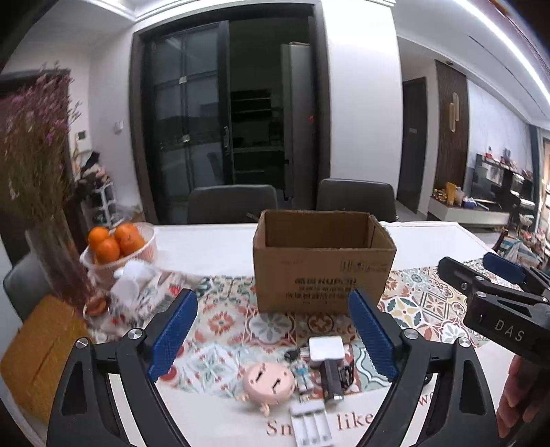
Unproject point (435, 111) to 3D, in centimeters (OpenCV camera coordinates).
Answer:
(209.6, -157.1, 176.5)

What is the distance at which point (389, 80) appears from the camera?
1.074m

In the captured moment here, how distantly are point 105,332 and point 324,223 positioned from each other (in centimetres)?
50.1

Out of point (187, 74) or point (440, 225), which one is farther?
point (187, 74)

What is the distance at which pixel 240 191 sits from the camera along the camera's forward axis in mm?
796

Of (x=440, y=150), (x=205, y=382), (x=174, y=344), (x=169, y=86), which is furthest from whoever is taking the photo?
(x=440, y=150)

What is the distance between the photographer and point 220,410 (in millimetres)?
210

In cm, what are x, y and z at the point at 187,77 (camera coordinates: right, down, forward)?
(-65.4, -120.6, 120.3)

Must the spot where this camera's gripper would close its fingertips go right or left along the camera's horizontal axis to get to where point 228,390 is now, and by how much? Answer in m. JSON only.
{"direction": "left", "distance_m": 0.064}

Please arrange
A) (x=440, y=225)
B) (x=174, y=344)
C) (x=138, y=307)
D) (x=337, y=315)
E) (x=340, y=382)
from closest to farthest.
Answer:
(x=174, y=344) < (x=340, y=382) < (x=138, y=307) < (x=337, y=315) < (x=440, y=225)

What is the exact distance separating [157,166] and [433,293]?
1.917 m

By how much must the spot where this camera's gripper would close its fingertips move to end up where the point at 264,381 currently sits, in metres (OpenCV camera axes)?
(-0.010, 0.158, 0.097)

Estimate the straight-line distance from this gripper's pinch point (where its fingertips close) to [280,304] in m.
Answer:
0.251

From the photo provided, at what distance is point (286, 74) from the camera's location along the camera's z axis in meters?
1.307

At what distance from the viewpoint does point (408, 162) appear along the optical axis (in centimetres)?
278.5

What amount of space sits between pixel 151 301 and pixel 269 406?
26.5cm

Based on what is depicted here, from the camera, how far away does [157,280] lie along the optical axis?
0.366 m

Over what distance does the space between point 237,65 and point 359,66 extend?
3.178 feet

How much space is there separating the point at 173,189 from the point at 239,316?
5.203 feet

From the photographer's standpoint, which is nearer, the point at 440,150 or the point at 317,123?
the point at 317,123

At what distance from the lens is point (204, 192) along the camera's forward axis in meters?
0.804

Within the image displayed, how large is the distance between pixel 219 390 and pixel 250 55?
2008mm

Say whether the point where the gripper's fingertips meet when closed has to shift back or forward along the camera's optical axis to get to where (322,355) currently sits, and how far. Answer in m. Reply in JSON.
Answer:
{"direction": "forward", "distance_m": 0.140}

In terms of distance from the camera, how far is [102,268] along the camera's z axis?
1.280 ft

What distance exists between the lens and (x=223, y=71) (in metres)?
1.186

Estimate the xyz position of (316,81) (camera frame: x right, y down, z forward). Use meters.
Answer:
(0.318, -1.107, 1.224)

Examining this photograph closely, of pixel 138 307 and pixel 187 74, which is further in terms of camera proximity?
pixel 187 74
